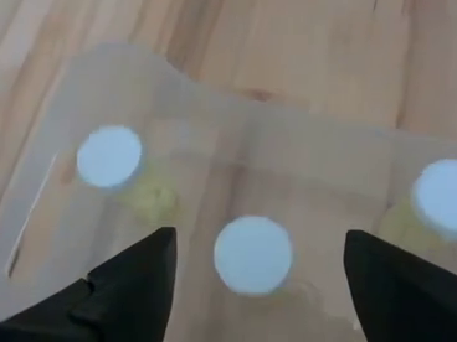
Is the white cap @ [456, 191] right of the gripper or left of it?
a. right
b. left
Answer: a
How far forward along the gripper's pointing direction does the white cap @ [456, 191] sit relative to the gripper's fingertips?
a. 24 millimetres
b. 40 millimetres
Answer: a
